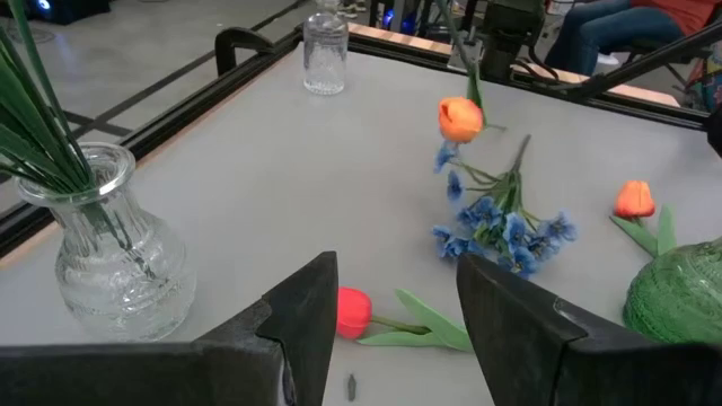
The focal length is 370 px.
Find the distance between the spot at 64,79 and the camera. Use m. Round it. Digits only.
2.15
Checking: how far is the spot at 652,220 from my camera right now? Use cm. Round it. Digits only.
42
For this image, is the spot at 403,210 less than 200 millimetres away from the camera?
no
